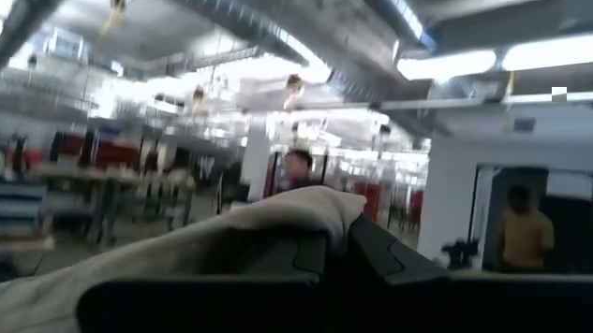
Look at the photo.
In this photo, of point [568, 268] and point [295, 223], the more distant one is point [568, 268].
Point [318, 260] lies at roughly 2.5 inches from the camera.
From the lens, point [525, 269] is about 100.4 inches away.
